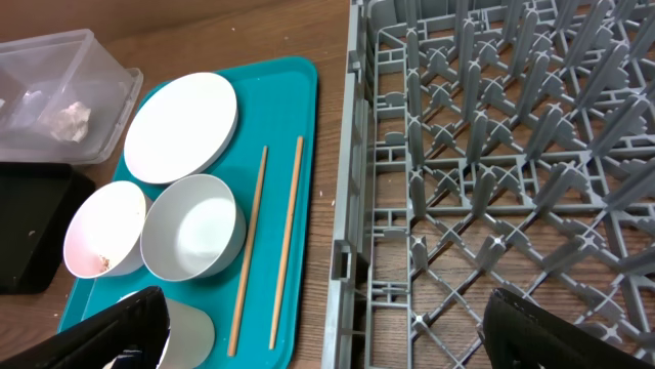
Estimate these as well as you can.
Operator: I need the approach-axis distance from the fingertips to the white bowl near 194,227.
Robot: around 27.6 cm
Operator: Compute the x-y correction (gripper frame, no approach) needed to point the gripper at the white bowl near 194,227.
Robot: left: 16.1 cm; down: 14.8 cm
